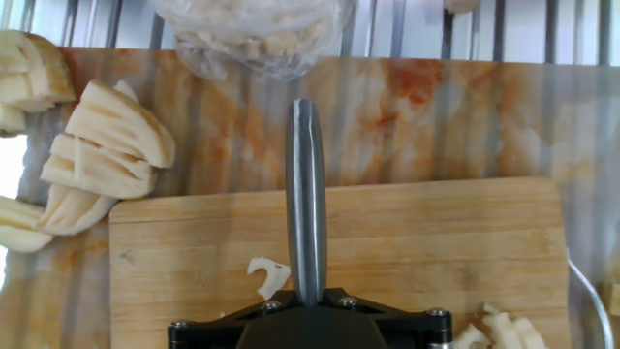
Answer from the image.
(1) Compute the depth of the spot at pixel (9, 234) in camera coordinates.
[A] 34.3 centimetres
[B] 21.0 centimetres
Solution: [A]
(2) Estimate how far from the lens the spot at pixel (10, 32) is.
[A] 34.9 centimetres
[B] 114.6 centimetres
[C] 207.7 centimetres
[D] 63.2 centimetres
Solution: [A]
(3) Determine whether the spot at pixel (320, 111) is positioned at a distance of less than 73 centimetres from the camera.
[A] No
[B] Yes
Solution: [B]
